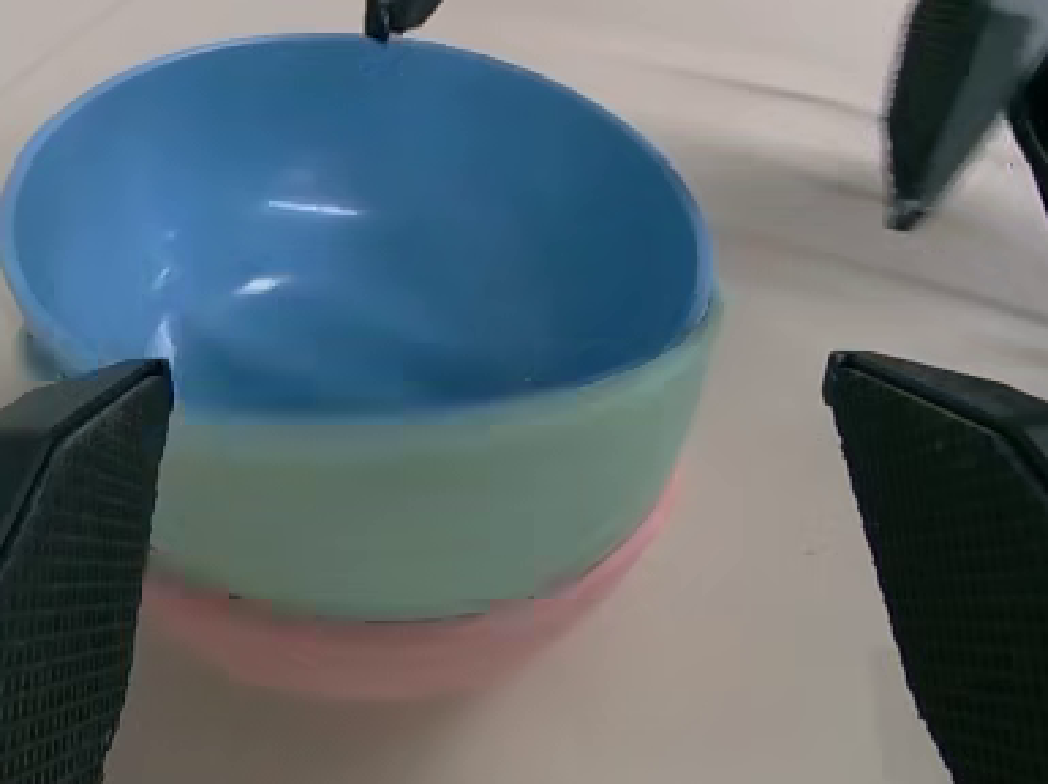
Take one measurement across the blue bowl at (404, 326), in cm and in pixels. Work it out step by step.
Actual size ≈ 12.7 cm
Opposite edges: (28, 326), (709, 326)
Apparent size = 709 - 28 = 681 px
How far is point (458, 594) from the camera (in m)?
0.197
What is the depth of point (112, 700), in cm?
8.2
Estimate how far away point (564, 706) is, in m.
0.229
